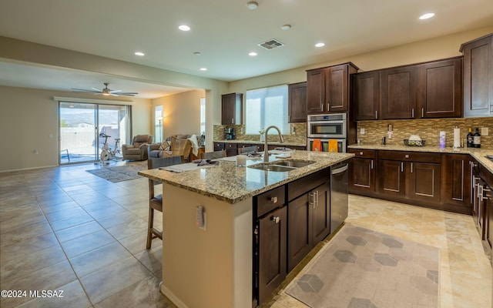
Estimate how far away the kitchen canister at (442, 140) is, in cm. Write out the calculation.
Edges: (442, 130), (442, 148)
Actual span ≈ 29.4 cm
Apparent span = 148 − 130 = 18 px
Focal length ≈ 240 px
Depth = focal length × actual span / apparent span = 240 × 29.4 / 18 = 392.0 cm
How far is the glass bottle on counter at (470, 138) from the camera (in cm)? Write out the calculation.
Edges: (470, 127), (470, 147)
Actual span ≈ 30.8 cm
Apparent span = 147 − 127 = 20 px
Depth = focal length × actual span / apparent span = 240 × 30.8 / 20 = 369.6 cm
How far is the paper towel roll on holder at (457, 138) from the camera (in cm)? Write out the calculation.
Edges: (457, 126), (456, 148)
Actual span ≈ 33.5 cm
Apparent span = √((457 − 456)² + (148 − 126)²) = 22 px
Depth = focal length × actual span / apparent span = 240 × 33.5 / 22 = 365.5 cm
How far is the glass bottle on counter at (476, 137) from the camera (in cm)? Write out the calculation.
Edges: (476, 127), (476, 147)
Actual span ≈ 30.5 cm
Apparent span = 147 − 127 = 20 px
Depth = focal length × actual span / apparent span = 240 × 30.5 / 20 = 366.0 cm
